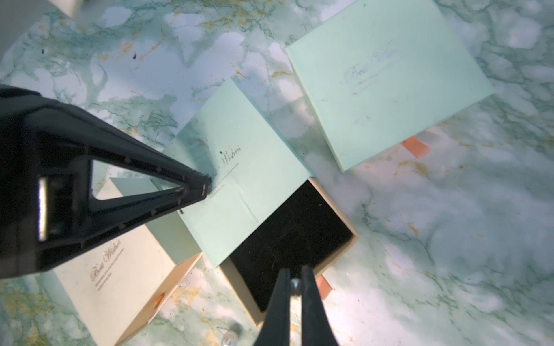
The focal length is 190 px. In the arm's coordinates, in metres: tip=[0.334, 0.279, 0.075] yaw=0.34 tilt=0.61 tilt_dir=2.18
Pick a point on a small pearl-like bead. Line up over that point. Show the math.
Small pearl-like bead: at (295, 282)
Spot straight below the gripper: (298, 257)
Error right in the image ≈ 0.005 m
Error up in the image ≈ 0.003 m
Image right, in the arm's axes = (cos(yaw), sin(yaw)) = (cos(0.34), sin(0.34)) = (0.943, 0.333)
Image up, in the arm's axes = (-sin(yaw), cos(yaw)) = (-0.333, 0.943)
Move = error right × image right + error up × image up = 0.005 × (0.943, 0.333) + 0.003 × (-0.333, 0.943) = (0.004, 0.004) m
Target = tip + move = (0.334, 0.279) + (0.004, 0.004) = (0.338, 0.283) m
Length of the move = √(0.004² + 0.004²) = 0.006 m
Lined up already (within 0.02 m)? 0.006 < 0.02, so yes
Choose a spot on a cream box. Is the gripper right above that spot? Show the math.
Cream box: at (120, 275)
Spot straight below the gripper: (298, 257)
Error right in the image ≈ -0.141 m
Error up in the image ≈ -0.020 m
Image right, in the arm's axes = (cos(yaw), sin(yaw)) = (cos(0.34), sin(0.34)) = (0.943, 0.333)
Image up, in the arm's axes = (-sin(yaw), cos(yaw)) = (-0.333, 0.943)
Move = error right × image right + error up × image up = -0.141 × (0.943, 0.333) + (-0.020) × (-0.333, 0.943) = (-0.126, -0.066) m
Target = tip + move = (0.334, 0.279) + (-0.126, -0.066) = (0.208, 0.213) m
Length of the move = √((-0.126)² + (-0.066)²) = 0.142 m
Lined up (within 0.02 m)? 0.142 ≥ 0.02, so no
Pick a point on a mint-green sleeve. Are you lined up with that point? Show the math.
Mint-green sleeve: at (240, 167)
Spot straight below the gripper: (298, 257)
Error right in the image ≈ -0.039 m
Error up in the image ≈ 0.056 m
Image right, in the arm's axes = (cos(yaw), sin(yaw)) = (cos(0.34), sin(0.34)) = (0.943, 0.333)
Image up, in the arm's axes = (-sin(yaw), cos(yaw)) = (-0.333, 0.943)
Move = error right × image right + error up × image up = -0.039 × (0.943, 0.333) + 0.056 × (-0.333, 0.943) = (-0.055, 0.040) m
Target = tip + move = (0.334, 0.279) + (-0.055, 0.040) = (0.279, 0.319) m
Length of the move = √((-0.055)² + 0.040²) = 0.068 m
Lined up (within 0.02 m)? 0.068 ≥ 0.02, so no
